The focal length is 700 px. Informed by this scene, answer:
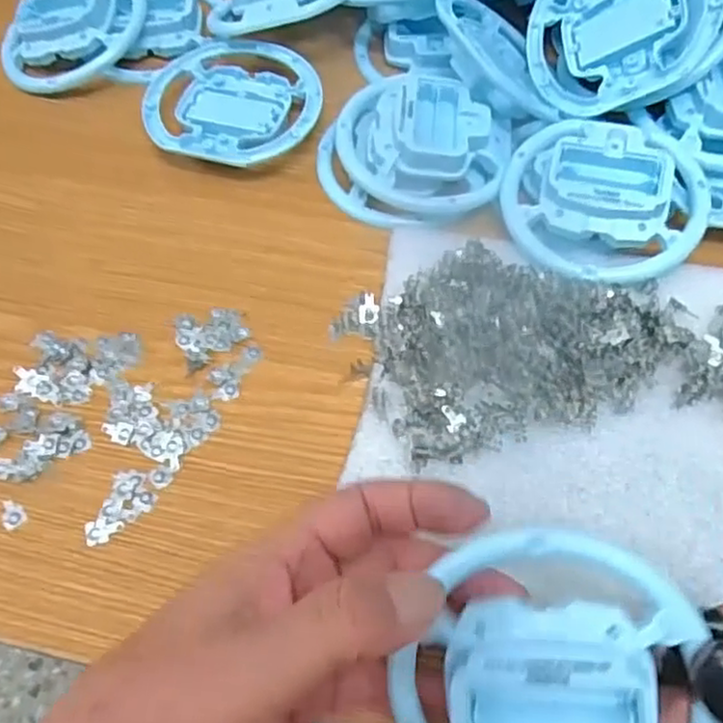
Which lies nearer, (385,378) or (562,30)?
(385,378)

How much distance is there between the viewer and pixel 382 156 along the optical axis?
1.273 feet

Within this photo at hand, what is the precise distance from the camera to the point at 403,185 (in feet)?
1.266

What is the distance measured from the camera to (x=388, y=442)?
32.2 cm

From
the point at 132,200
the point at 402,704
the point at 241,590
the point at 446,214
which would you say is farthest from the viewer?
the point at 132,200

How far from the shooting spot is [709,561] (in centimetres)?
29.4

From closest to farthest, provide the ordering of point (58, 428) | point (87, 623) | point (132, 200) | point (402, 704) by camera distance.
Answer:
point (402, 704), point (87, 623), point (58, 428), point (132, 200)

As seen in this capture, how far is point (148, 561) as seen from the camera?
312mm

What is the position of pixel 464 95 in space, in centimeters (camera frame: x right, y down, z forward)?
(5.9, -15.2, 40.3)

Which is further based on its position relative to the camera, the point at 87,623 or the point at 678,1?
the point at 678,1

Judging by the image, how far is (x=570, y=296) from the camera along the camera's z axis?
349 millimetres

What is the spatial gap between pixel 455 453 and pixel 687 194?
19.4 centimetres

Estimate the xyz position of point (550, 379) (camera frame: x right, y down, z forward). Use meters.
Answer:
(0.089, 0.008, 0.329)

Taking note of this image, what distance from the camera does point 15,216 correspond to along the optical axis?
0.423 metres

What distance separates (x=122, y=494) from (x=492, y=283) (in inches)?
8.05

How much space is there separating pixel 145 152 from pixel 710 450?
1.183 feet

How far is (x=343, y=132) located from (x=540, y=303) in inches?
6.05

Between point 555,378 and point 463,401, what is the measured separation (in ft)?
0.149

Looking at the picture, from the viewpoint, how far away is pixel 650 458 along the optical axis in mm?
318

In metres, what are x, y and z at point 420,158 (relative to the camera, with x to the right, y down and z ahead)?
(0.032, -0.111, 0.385)

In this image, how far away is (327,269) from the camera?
0.384 meters

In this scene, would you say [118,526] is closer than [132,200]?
Yes

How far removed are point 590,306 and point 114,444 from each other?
24.1 centimetres
